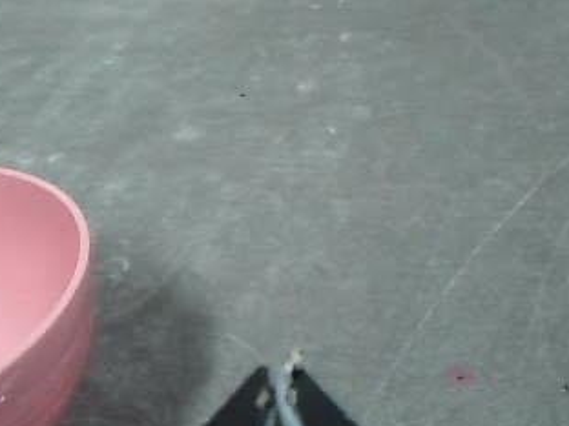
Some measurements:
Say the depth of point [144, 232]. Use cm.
39.3cm
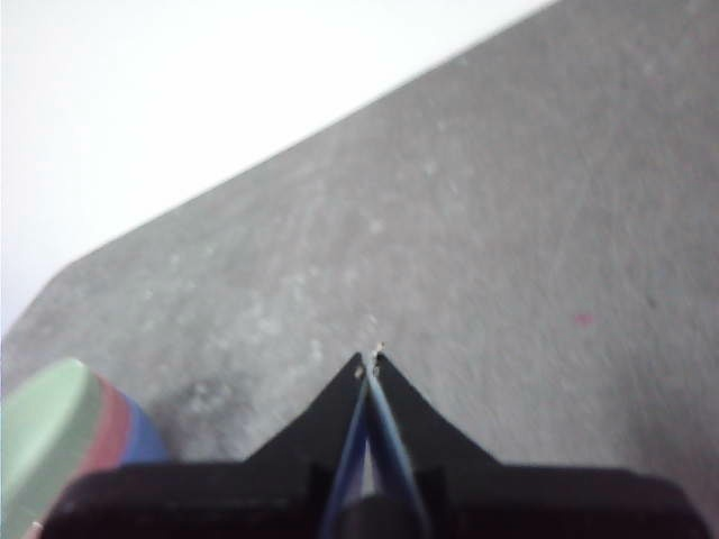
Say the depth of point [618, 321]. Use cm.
28.7cm
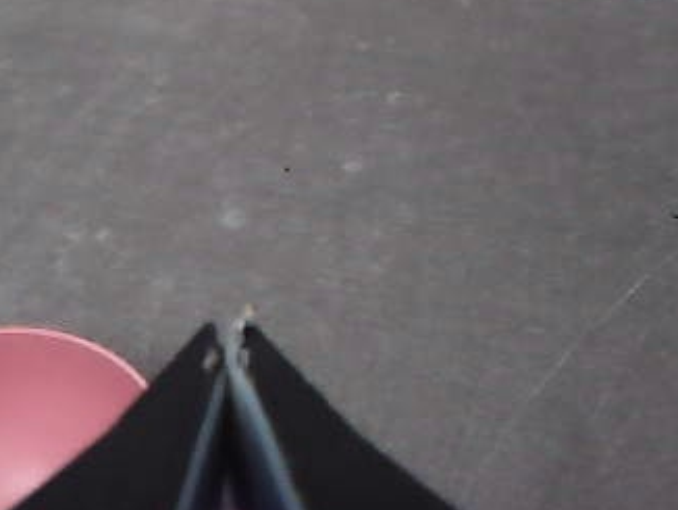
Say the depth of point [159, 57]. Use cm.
66.9cm
